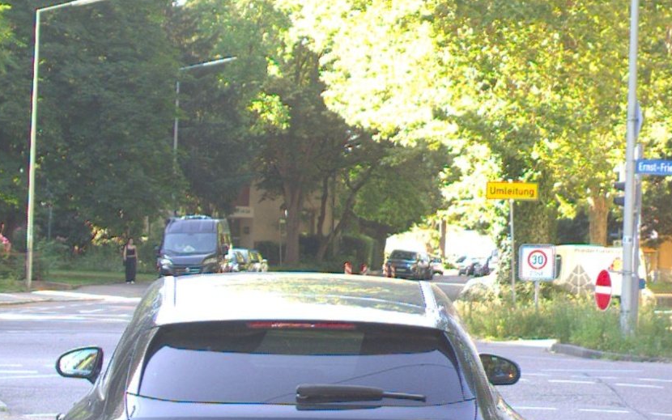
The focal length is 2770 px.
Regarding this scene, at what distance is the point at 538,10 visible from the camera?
5443 cm

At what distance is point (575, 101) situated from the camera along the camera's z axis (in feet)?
183

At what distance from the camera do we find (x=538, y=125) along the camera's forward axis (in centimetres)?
5538

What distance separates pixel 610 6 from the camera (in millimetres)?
58351

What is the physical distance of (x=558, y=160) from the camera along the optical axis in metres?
59.9

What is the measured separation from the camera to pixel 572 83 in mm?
58433

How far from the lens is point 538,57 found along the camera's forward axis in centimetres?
5876
